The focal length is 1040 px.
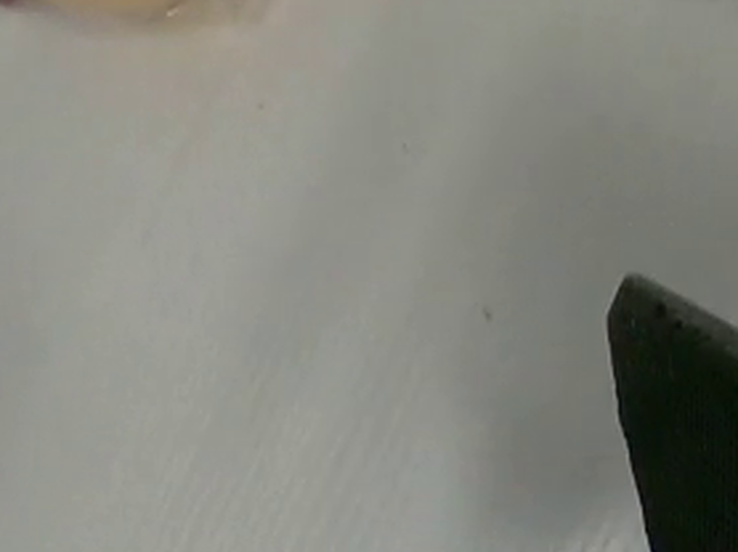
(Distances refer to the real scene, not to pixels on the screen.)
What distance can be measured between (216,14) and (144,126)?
0.047 meters

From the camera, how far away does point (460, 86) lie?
12.83 inches

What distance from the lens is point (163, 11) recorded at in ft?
1.124

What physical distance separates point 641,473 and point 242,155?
23.0cm

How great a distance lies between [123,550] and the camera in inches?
13.31

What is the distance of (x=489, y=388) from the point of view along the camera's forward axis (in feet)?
1.003

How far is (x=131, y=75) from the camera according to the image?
37.1 cm

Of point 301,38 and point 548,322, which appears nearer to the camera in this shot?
point 548,322

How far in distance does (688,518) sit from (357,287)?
206 mm

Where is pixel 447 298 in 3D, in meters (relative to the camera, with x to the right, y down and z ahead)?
(0.023, 0.007, 0.315)

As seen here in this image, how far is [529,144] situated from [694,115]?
4.7cm

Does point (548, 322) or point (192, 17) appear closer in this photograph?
point (548, 322)

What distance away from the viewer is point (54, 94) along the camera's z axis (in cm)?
38.2

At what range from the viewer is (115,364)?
13.84 inches

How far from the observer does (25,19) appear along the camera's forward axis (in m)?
0.394

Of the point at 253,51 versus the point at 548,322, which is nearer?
the point at 548,322

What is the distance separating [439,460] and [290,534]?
5.2 centimetres

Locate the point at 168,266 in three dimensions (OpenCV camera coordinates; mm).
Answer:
(-69, -3, 351)

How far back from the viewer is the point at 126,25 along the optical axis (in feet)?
1.232

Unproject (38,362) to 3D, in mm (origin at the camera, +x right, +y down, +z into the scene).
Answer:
(-118, 31, 363)

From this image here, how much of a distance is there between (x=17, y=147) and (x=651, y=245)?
233 millimetres
